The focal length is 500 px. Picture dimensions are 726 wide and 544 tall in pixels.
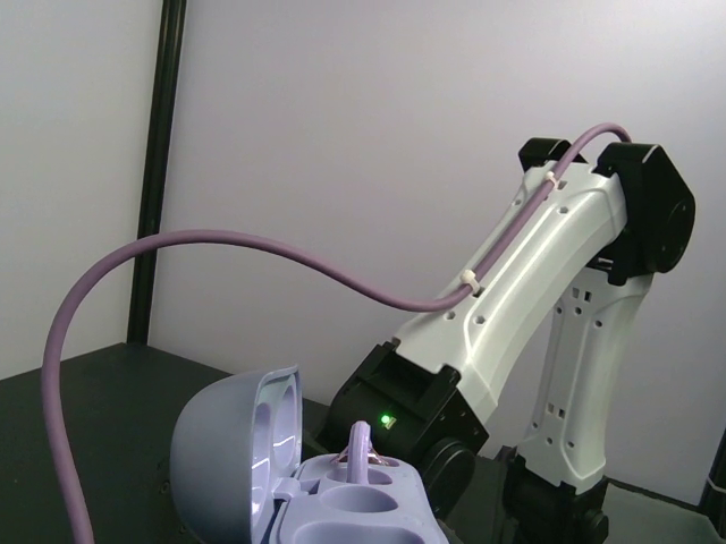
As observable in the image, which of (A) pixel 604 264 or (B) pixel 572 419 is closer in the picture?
(A) pixel 604 264

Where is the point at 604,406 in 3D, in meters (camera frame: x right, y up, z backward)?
(0.203, -0.113, -0.416)

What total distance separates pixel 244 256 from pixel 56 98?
0.380 metres

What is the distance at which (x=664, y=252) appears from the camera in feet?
1.179

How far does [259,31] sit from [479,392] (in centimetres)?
80.1

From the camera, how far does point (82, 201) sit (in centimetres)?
80.7

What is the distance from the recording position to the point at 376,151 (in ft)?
2.682

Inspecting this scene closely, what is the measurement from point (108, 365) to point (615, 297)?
78.1cm

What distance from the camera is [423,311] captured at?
29.7 centimetres

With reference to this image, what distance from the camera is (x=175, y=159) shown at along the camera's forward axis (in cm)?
93.8

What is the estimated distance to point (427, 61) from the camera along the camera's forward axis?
78.1 cm

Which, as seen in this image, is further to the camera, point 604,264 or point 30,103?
point 30,103

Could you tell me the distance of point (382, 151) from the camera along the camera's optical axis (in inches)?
32.04

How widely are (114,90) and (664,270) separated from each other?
0.843 meters

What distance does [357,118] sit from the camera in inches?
32.38

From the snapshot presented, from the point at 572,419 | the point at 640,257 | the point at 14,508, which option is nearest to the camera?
the point at 640,257

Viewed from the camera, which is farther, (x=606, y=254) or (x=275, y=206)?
(x=275, y=206)

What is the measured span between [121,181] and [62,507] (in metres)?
0.576

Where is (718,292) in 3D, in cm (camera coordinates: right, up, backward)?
(49.5, -2.9, -68.8)

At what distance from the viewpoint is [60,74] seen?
723mm

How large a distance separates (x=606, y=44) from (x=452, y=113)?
0.232 meters

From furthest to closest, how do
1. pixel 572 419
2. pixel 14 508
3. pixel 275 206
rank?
pixel 275 206
pixel 14 508
pixel 572 419

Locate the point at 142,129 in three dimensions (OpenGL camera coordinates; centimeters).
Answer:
(-40.7, 26.3, -90.2)
